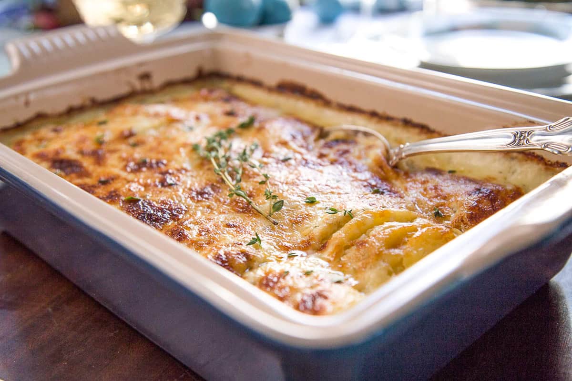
- Depth-wise, how much farther is the herb garnish at [236, 167] than point [549, 228]? In cm, please. Round it. Number only.
= 11
- At what distance from the camera does point [204, 163] appear? In cm, please. Round it. Number only.
= 40
- What's the length of the vector from point [204, 163] to the herb garnish at [236, 167]? In cm, please. Round it. Number only.
= 2
- Checking: how far is point [4, 271] from my camera right now? In cm, please. Round it. Number only.
= 37
- What depth does the camera see point [222, 220] at? In cm, please. Round it. Number only.
= 35
